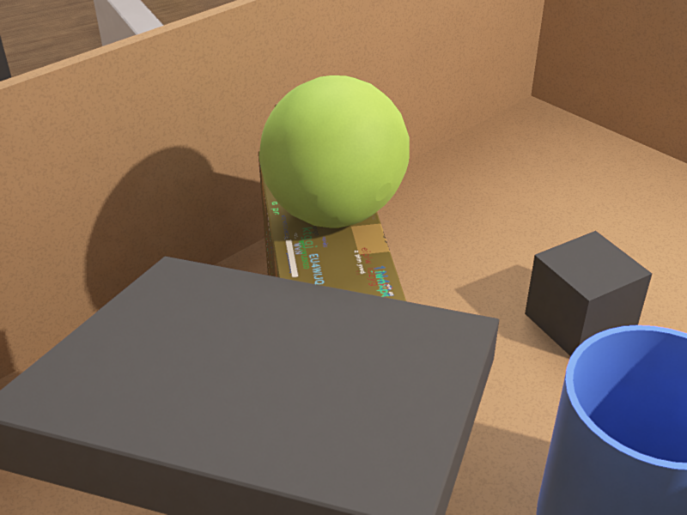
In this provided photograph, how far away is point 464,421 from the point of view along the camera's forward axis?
303mm

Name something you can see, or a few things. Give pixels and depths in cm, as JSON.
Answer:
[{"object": "cube", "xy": [585, 290], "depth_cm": 48.3}]

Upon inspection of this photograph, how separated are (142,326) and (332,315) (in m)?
0.08

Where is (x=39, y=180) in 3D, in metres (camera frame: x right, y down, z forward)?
(-0.158, -0.040, 0.455)

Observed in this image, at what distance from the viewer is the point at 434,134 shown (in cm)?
68.2

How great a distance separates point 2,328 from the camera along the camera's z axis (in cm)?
48.2

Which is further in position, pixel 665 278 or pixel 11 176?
pixel 665 278

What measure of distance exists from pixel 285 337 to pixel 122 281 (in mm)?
211

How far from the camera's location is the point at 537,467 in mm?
447

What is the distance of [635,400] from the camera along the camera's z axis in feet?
1.37

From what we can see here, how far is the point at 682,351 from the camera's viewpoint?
390 mm

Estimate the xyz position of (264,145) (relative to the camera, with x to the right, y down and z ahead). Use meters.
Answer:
(-0.038, -0.054, 0.422)

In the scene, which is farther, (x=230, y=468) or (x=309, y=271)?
(x=309, y=271)

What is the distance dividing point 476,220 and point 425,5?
152 millimetres

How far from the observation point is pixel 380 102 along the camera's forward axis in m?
0.41

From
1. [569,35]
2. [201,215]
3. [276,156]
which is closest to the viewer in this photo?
[276,156]

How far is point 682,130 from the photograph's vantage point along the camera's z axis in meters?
0.66

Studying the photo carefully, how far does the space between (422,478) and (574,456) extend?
4.51 inches
